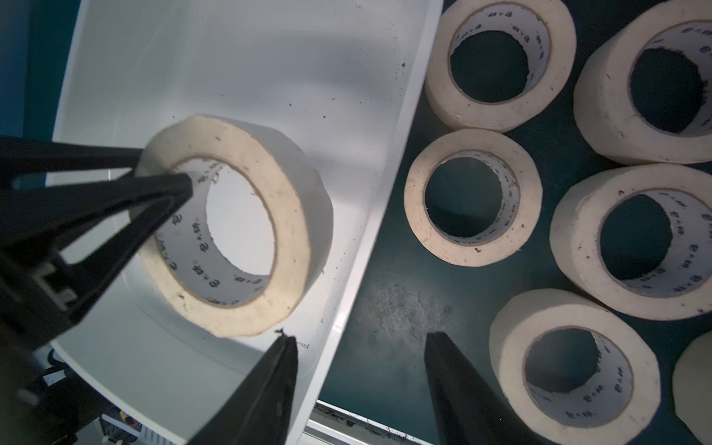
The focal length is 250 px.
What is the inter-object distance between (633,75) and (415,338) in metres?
0.31

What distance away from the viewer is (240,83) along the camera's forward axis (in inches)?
11.89

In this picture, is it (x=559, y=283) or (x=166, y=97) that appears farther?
(x=166, y=97)

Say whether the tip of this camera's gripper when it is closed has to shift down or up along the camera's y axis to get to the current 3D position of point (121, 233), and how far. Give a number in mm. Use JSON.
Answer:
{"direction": "up", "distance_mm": 43}

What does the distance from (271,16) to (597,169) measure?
1.223ft

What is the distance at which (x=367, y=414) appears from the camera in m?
0.29

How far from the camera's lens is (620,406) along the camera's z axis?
0.681 feet

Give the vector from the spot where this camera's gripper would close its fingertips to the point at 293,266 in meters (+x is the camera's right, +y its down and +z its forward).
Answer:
(-0.031, -0.028, 0.028)

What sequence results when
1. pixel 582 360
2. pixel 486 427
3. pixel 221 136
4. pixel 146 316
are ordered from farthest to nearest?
pixel 146 316 > pixel 582 360 > pixel 221 136 > pixel 486 427

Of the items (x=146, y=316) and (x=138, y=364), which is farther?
(x=146, y=316)

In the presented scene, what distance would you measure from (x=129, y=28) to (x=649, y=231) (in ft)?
1.80

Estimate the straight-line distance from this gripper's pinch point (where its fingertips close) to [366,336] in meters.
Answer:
0.20

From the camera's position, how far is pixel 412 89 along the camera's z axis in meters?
0.18

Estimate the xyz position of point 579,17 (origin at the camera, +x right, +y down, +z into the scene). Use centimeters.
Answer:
(21.1, -17.4, 23.3)

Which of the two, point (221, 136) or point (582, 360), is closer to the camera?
point (221, 136)

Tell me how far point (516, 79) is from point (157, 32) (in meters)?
0.40

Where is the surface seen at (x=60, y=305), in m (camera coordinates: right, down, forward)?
(-0.125, 0.035, 0.106)

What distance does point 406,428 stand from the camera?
0.28 m

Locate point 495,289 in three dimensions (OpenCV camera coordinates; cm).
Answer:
(14.6, 7.0, 25.6)

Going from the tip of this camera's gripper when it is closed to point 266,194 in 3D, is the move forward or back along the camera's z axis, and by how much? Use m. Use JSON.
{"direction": "forward", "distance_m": 0.025}

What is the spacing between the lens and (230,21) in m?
0.30

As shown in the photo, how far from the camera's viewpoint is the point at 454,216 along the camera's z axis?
26.2 centimetres

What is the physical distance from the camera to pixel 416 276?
0.888 ft

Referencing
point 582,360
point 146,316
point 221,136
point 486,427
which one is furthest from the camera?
point 146,316

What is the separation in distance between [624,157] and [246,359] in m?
0.43

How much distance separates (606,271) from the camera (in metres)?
0.20

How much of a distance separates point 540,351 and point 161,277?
0.33m
